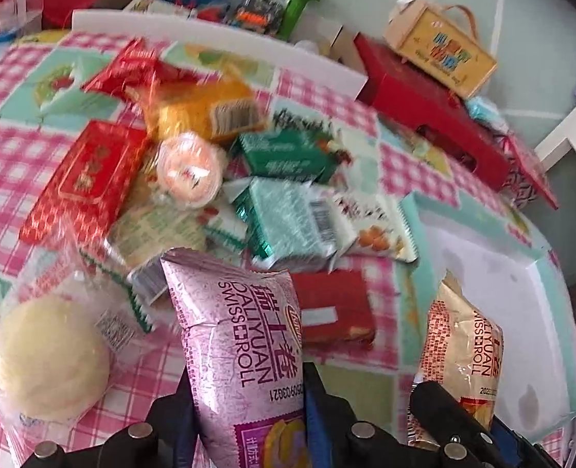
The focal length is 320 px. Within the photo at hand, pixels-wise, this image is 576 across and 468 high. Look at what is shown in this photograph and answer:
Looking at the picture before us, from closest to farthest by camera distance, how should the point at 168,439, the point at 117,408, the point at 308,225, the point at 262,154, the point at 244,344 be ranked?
the point at 168,439 < the point at 244,344 < the point at 117,408 < the point at 308,225 < the point at 262,154

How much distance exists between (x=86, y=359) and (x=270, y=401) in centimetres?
8.0

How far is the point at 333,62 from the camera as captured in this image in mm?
370

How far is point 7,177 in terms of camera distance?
15.9 cm

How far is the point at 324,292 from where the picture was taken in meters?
0.177

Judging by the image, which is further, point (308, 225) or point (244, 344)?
point (308, 225)

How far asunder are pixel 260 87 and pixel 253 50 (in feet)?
0.311

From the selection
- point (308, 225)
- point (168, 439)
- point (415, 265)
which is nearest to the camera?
point (168, 439)

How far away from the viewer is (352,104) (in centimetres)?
36.3

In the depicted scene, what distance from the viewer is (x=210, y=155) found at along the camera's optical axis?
0.183 metres

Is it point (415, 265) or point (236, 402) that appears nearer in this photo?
point (236, 402)

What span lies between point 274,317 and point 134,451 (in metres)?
0.061

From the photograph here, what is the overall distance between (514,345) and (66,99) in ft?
1.661

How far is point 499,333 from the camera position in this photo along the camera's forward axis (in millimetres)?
125

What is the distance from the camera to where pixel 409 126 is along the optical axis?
1.554 feet

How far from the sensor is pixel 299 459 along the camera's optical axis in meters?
0.084

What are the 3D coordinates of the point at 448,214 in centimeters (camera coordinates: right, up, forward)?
(16.4, 2.6, 29.6)

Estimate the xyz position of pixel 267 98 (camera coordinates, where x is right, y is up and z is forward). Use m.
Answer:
(-0.017, 0.139, 0.301)

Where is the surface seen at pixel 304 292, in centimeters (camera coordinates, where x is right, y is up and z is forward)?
(0.9, -3.1, 17.1)

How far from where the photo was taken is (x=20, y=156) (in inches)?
6.78

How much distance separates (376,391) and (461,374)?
0.077 meters

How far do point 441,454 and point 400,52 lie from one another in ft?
2.140

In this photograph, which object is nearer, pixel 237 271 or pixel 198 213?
pixel 237 271
